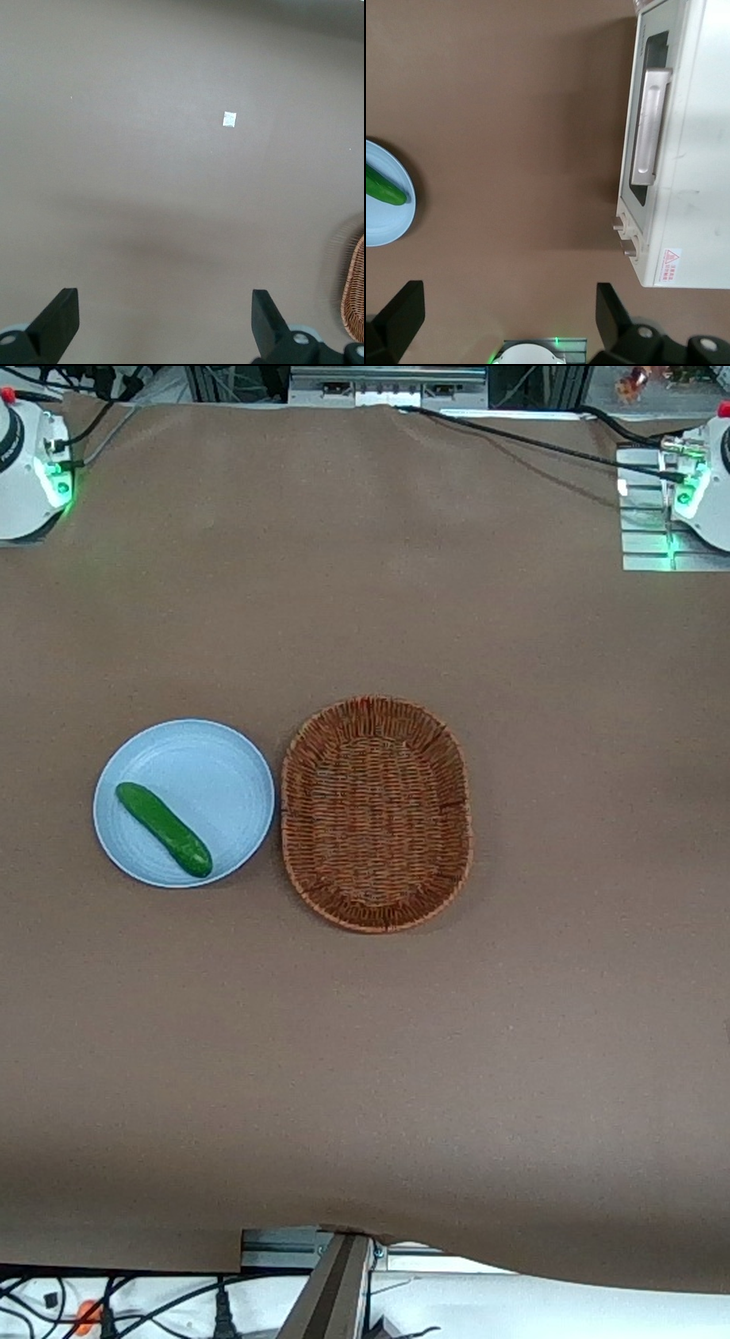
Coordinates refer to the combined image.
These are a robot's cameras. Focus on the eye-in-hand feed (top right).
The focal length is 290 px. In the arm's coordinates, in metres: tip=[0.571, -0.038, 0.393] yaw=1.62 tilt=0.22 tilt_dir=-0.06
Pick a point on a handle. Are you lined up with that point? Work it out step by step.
Handle: pixel (650, 124)
Spot straight below the gripper: (533, 137)
Error right in the image ≈ 0.137 m
Error up in the image ≈ 0.050 m
Image right, in the arm's axes = (cos(yaw), sin(yaw)) = (cos(1.62), sin(1.62)) = (-0.049, 0.999)
Image up, in the arm's axes = (-sin(yaw), cos(yaw)) = (-0.999, -0.049)
Move = error right × image right + error up × image up = 0.137 × (-0.049, 0.999) + 0.050 × (-0.999, -0.049) = (-0.057, 0.134) m
Target = tip + move = (0.571, -0.038) + (-0.057, 0.134) = (0.514, 0.096) m
Distance to move = √((-0.057)² + 0.134²) = 0.146 m
Lined up (within 0.02 m)? 0.146 ≥ 0.02, so no
